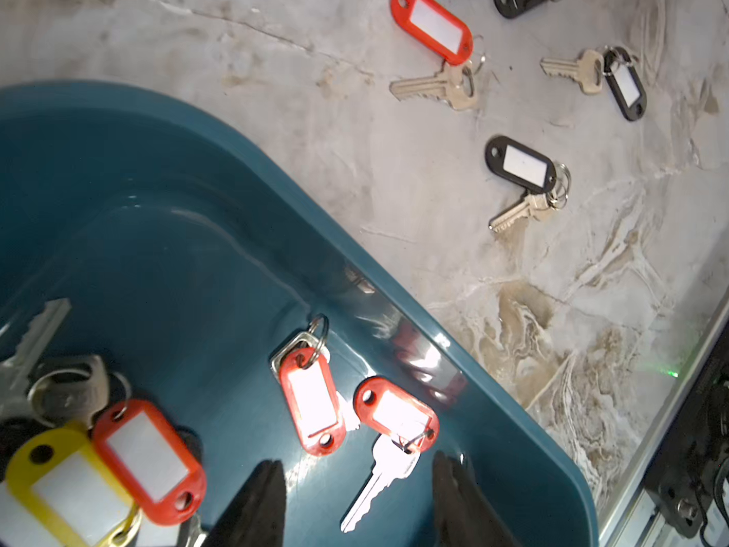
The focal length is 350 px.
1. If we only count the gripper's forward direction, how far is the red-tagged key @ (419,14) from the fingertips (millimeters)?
Approx. 150 millimeters.
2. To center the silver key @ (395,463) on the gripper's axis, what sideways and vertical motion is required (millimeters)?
17 millimeters to the right and 68 millimeters down.
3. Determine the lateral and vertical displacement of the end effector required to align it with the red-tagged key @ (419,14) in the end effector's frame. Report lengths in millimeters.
29 millimeters to the right and 121 millimeters up.
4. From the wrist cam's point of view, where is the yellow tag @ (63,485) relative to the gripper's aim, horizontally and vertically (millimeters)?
100 millimeters to the left and 22 millimeters down.
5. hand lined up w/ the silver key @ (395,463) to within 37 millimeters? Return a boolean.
False
